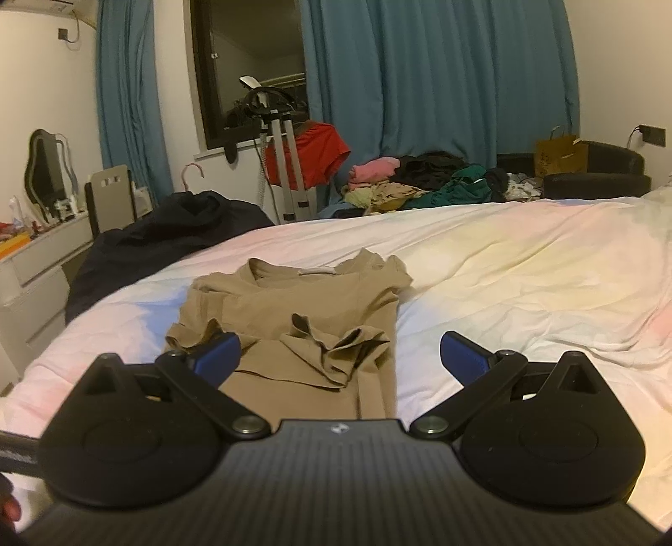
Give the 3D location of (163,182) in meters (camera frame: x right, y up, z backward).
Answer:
(-1.170, 0.542, -1.765)

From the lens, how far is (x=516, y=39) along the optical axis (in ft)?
4.17

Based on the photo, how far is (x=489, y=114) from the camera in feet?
4.67

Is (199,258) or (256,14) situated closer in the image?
(199,258)

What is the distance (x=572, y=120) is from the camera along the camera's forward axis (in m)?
1.48

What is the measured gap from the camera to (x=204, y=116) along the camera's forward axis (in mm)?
1698

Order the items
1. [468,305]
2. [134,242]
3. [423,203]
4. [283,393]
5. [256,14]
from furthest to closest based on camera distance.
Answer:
[256,14]
[423,203]
[134,242]
[468,305]
[283,393]

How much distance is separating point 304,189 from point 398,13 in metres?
1.07

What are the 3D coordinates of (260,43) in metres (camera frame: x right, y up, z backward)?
(-0.506, 1.371, -1.536)

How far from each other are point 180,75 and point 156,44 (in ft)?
1.13

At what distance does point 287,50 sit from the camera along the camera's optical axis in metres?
1.55

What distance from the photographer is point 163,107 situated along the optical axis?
1609 mm

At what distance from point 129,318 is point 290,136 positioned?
952mm

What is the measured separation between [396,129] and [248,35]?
1.16m

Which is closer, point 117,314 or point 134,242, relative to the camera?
point 117,314

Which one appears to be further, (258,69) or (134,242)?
(258,69)

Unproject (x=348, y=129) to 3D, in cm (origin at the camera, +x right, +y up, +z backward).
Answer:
(3.3, 65.8, -142.1)

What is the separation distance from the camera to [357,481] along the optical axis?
0.147 ft

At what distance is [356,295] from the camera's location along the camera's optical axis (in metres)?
0.37

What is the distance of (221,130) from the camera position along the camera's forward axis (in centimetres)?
170.9

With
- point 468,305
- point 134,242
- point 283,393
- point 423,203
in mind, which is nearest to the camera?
point 283,393

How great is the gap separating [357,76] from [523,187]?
99.3 centimetres

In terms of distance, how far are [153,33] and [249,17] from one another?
68.8 centimetres
